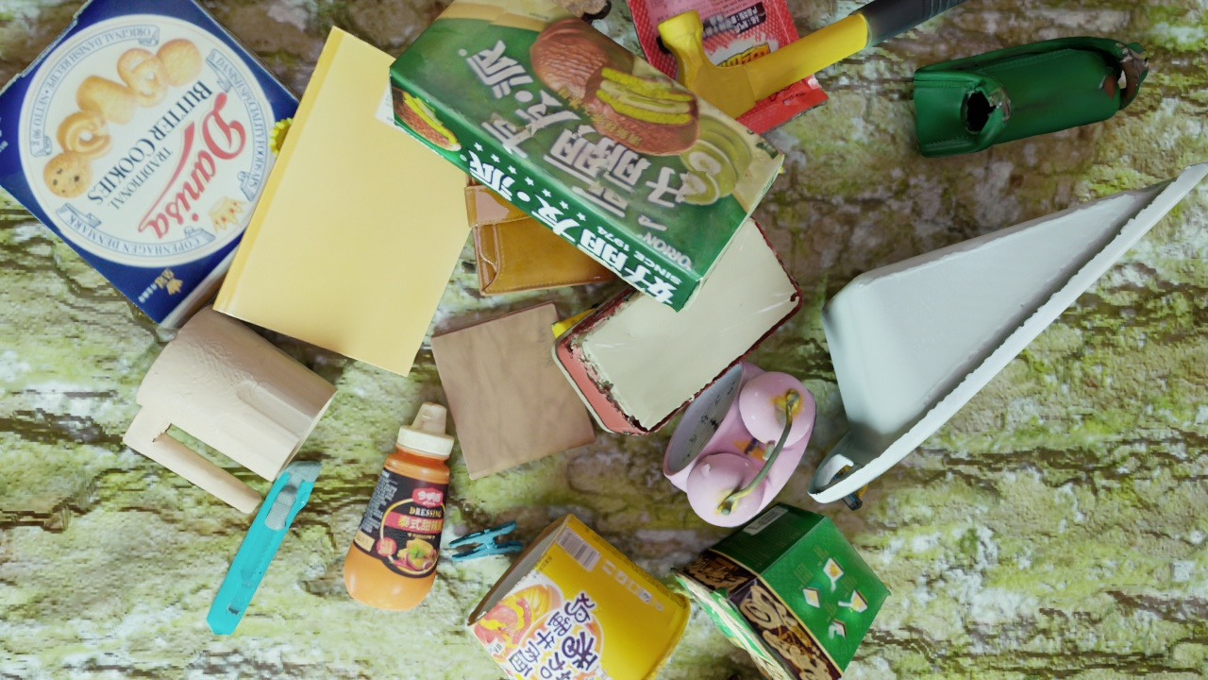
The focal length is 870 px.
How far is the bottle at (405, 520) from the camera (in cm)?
63.7
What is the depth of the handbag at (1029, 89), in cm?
62.6
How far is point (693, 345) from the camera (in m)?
0.571
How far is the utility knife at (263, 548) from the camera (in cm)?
64.8
